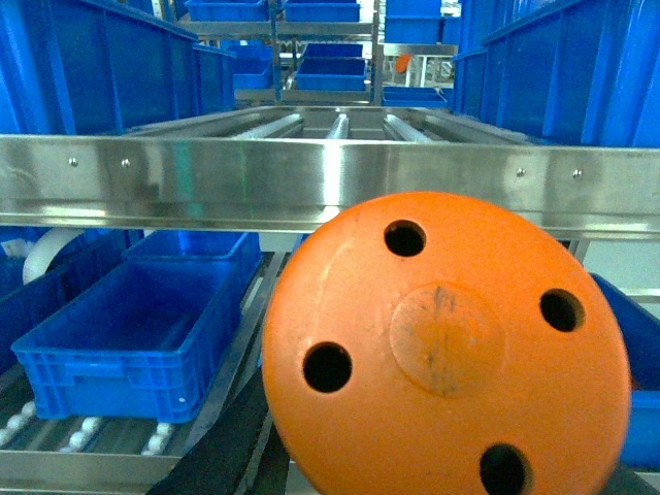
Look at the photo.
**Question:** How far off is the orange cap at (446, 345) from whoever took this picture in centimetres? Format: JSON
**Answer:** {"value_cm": 7.1}

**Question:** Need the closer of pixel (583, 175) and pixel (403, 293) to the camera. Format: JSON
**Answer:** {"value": "pixel (403, 293)"}

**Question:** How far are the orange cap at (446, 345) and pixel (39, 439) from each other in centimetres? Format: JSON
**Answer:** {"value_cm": 97.1}

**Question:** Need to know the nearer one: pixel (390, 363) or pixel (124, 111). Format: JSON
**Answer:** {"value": "pixel (390, 363)"}

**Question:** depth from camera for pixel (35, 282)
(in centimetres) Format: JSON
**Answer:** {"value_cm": 99.5}

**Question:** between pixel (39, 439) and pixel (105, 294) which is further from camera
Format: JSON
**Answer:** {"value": "pixel (105, 294)"}

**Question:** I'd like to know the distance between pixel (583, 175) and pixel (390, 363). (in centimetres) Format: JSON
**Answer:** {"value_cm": 43.5}

